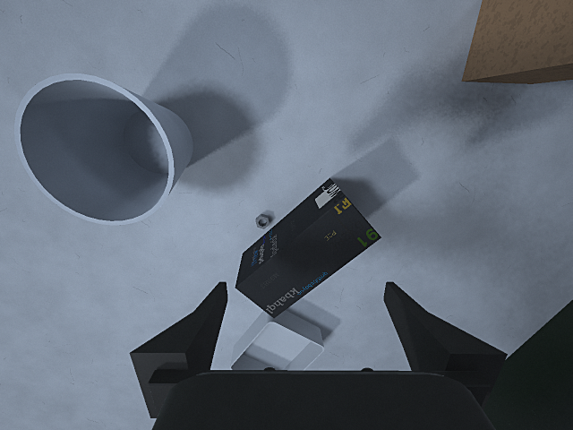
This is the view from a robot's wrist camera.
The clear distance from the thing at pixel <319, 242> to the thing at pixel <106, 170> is 3.6 inches.
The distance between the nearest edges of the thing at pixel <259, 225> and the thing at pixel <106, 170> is 3.2 inches.
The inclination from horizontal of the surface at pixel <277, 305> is 0 degrees.
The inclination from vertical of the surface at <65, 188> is 9 degrees.
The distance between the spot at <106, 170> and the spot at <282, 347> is 11.0 inches.
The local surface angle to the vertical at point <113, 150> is 9 degrees.
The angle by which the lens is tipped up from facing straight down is 22 degrees.
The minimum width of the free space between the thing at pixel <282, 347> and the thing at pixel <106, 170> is 6.9 inches.
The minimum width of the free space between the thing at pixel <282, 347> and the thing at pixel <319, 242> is 1.4 inches.
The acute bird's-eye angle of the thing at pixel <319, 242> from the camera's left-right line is 42 degrees.
